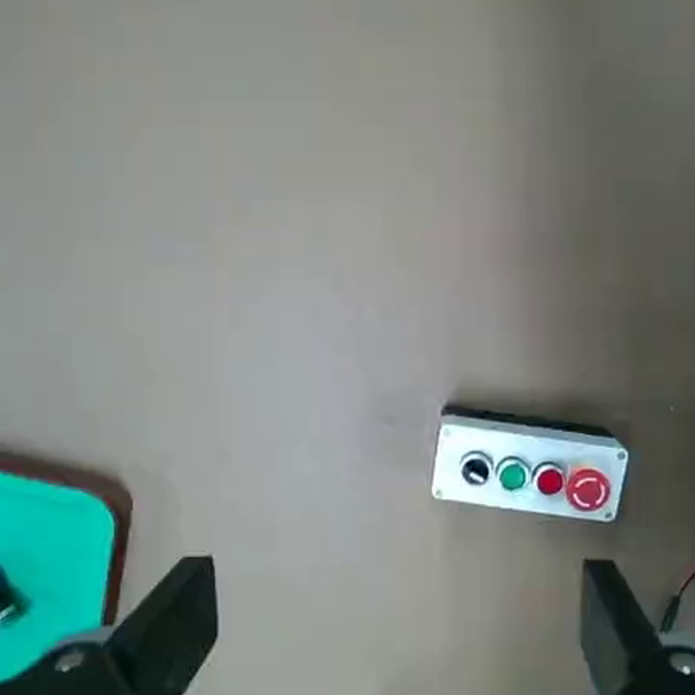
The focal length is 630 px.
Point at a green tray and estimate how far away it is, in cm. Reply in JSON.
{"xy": [50, 533], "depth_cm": 63.9}
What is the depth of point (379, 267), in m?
0.593
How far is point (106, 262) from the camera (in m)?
0.594
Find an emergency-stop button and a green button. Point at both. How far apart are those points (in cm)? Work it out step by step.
Emergency-stop button: pixel (588, 490), depth ~ 54.4 cm
Green button: pixel (514, 474), depth ~ 55.2 cm
Offset in the image plane ~ 6.5 cm
Depth offset = 55.2 - 54.4 = 0.8 cm
Total distance = sqrt(offset in the image plane**2 + depth offset**2) = sqrt(6.5**2 + 0.8**2) = 6.5 cm
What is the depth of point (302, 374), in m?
0.614
